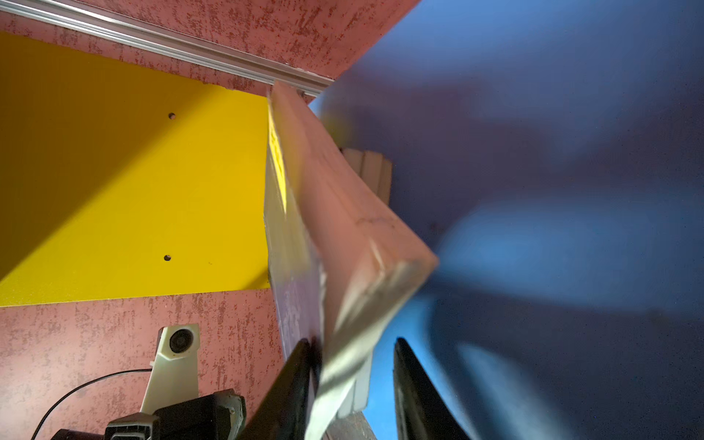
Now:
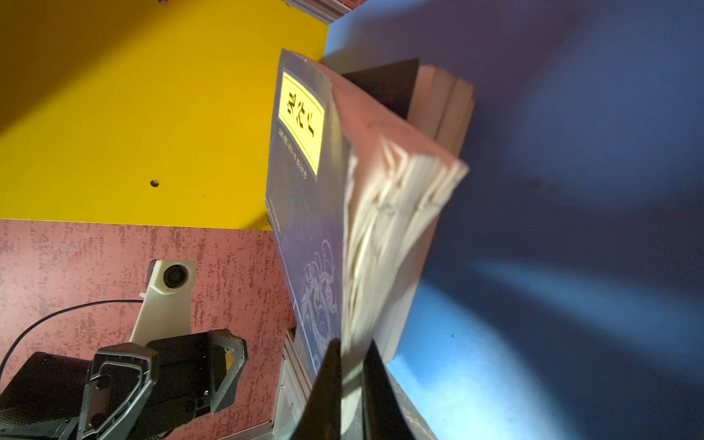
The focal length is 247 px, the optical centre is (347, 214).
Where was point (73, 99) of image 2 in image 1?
[106, 200]
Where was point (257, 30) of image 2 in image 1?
[247, 122]
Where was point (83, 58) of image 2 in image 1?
[115, 169]
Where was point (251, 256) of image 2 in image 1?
[269, 314]
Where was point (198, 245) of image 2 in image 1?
[218, 308]
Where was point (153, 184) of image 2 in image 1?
[166, 258]
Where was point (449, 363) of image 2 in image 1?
hidden
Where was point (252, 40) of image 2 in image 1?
[243, 130]
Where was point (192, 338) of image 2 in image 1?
[199, 402]
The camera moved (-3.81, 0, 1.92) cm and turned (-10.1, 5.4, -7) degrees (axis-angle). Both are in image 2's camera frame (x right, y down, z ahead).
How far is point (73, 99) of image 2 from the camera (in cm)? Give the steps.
Same point in image 1: (106, 200)
Lens distortion: small
With the camera's turn undone = (106, 200) rotated by (10.1, -5.4, 7) degrees = (52, 116)
Disparity in x = 52 - 73 = -21 px
Pixels from centre = 52 - 347 = -295 px
Depth = (focal length × move right - pixels from centre × move ahead) / disparity = (247 × (-3.81) - (-295) × 1.92) / (-21) = (-941.07 - (-566.4)) / (-21) = -374.67 / (-21) = 17.8 cm
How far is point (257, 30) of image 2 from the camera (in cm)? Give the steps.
Same point in image 1: (247, 122)
Lens distortion: small, but non-square pixels can throw off triangulation
Depth ≈ 21.2 cm
